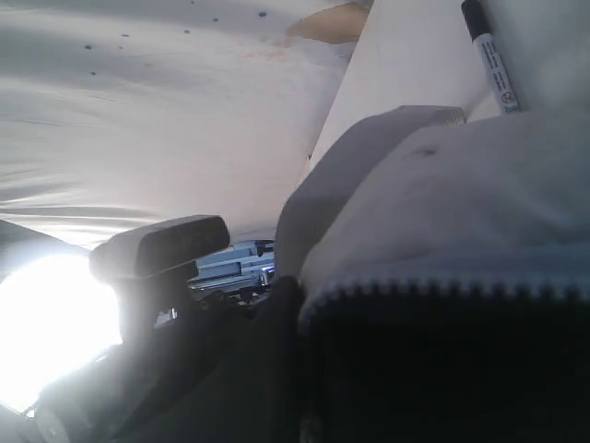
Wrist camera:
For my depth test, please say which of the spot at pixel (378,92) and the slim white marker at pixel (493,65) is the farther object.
spot at pixel (378,92)
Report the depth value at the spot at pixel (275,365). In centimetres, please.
7.7
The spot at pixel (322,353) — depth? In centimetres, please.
8.1
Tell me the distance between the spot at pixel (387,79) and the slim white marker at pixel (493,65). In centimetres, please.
25.4
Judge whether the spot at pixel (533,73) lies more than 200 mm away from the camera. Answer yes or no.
Yes.
